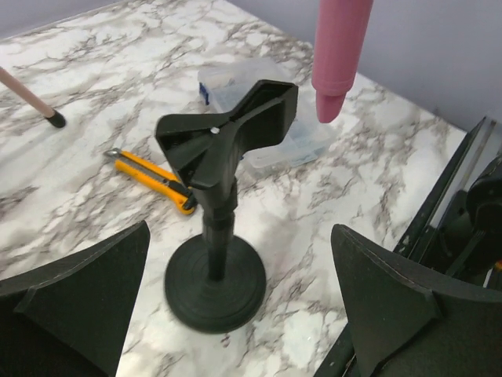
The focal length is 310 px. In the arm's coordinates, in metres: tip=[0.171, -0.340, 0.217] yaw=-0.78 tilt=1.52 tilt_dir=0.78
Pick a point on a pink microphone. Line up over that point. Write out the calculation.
Pink microphone: pixel (342, 23)
Going straight down, the gripper lands at: (225, 328)
Error right in the picture ≈ 0.057 m
Error up in the picture ≈ 0.123 m
Picture right, in the arm's axes = (cos(yaw), sin(yaw)) = (cos(-0.78), sin(-0.78)) = (0.711, -0.703)
Picture up, in the arm's axes = (-sin(yaw), cos(yaw)) = (0.703, 0.711)
Move = error right × picture right + error up × picture up = 0.057 × (0.711, -0.703) + 0.123 × (0.703, 0.711) = (0.127, 0.047) m
New position = tip + move = (0.171, -0.340) + (0.127, 0.047) = (0.298, -0.293) m
Length of the move = √(0.127² + 0.047²) = 0.135 m
Already lined up (within 0.02 m)? 0.135 ≥ 0.02, so no
